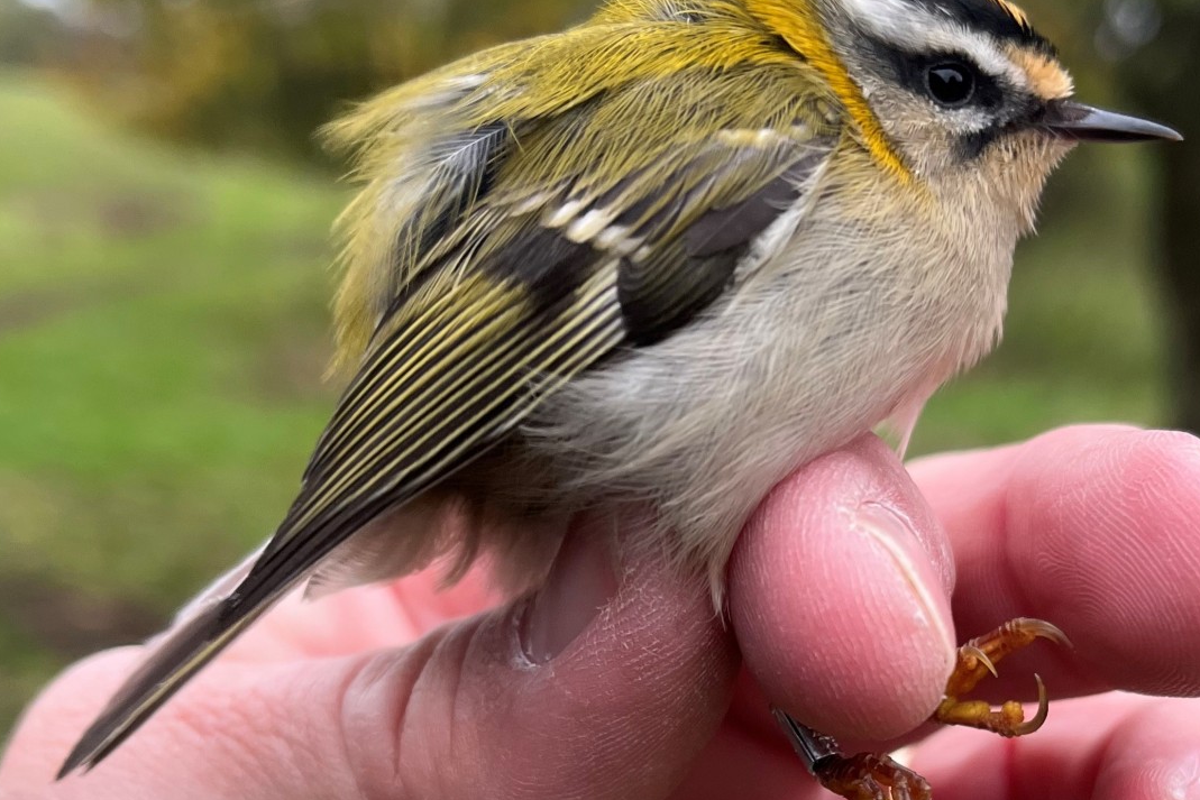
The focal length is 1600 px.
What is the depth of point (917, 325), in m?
0.10
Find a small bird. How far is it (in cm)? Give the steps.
Location: (666, 281)
Edge pixels: (60, 773), (1022, 14)
Apparent size = √((1022 - 60)² + (773 - 14)²) = 1225 px
True size ≈ 7.9 cm
Depth = focal length · true size / apparent size = 1600 · 7.9 / 1225 = 10.3 cm
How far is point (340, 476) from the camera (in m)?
0.10
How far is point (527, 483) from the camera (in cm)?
10.6
